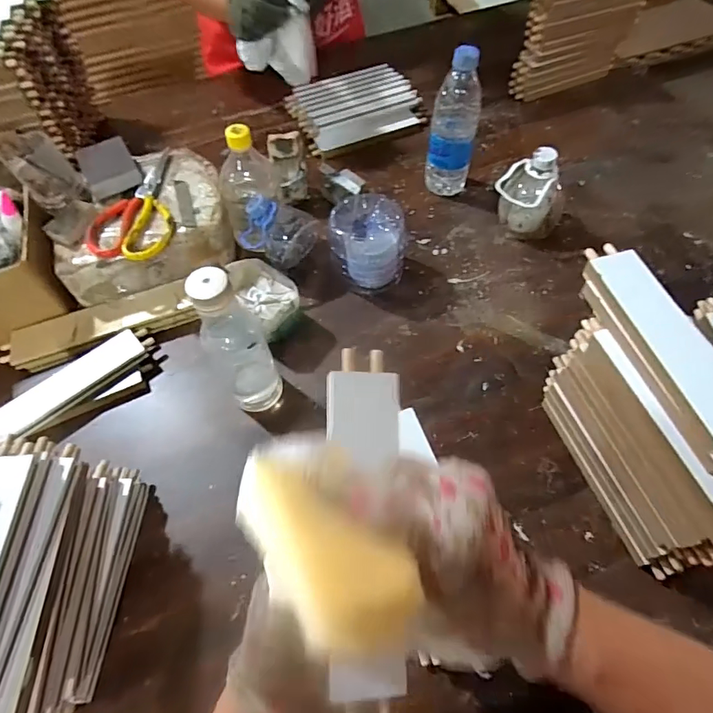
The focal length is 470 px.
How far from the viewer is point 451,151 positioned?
70.5 cm

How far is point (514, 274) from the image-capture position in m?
0.679

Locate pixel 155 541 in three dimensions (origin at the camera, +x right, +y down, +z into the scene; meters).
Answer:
(-0.216, 0.199, 0.506)

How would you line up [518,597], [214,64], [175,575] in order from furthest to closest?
[214,64], [175,575], [518,597]

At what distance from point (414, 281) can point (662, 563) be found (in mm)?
435

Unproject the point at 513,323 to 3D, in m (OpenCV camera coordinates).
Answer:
(0.210, -0.045, 0.633)

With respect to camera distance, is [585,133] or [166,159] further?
[585,133]

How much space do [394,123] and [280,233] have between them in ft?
1.265

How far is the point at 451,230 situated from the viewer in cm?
72.7

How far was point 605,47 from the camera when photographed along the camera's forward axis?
2.822ft

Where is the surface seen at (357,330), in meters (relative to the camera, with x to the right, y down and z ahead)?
(0.001, -0.036, 0.640)

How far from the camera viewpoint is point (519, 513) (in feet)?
1.656

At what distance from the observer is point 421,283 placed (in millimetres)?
676

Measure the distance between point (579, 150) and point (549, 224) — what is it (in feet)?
0.727

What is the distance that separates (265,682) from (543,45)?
3.245 ft

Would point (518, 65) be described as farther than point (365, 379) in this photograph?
Yes

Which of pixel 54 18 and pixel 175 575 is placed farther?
pixel 54 18

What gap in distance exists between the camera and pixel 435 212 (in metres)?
0.750

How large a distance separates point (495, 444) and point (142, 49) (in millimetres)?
1258

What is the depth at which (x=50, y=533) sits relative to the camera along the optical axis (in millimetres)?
391

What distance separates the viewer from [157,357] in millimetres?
630

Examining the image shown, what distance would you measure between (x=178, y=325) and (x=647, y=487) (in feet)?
1.879

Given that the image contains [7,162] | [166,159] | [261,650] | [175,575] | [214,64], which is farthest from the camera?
[214,64]
